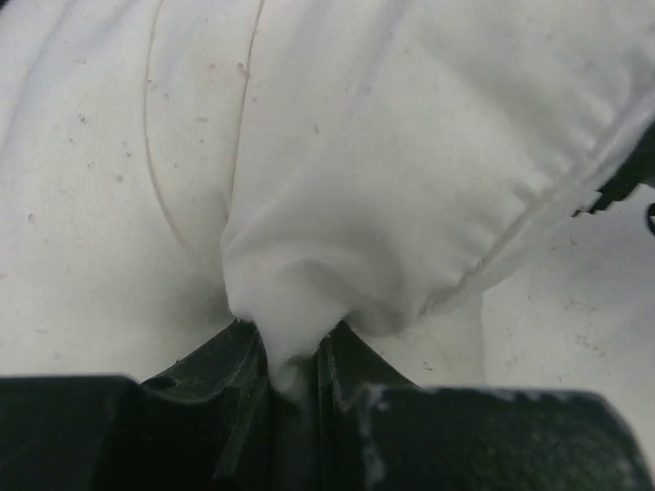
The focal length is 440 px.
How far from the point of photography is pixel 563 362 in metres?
0.361

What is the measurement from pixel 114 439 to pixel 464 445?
27mm

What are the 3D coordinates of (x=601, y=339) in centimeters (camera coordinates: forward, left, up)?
(36.8, -22.6, -7.7)

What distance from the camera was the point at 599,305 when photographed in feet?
1.229

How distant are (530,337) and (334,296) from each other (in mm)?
292

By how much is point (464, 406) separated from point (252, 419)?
0.056 meters

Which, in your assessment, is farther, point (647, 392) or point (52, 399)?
point (647, 392)

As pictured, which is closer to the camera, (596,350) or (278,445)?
(278,445)

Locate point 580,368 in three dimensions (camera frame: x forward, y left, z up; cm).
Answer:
(36.1, -20.5, -10.0)

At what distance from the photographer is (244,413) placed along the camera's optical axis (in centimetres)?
7.5

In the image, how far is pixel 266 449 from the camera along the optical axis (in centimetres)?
9.8

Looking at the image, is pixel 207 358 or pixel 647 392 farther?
pixel 647 392

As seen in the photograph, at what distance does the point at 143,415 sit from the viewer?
0.132ft

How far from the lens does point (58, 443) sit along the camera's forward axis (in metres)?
0.030

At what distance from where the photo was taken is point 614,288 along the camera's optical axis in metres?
0.379

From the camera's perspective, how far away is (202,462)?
56 mm
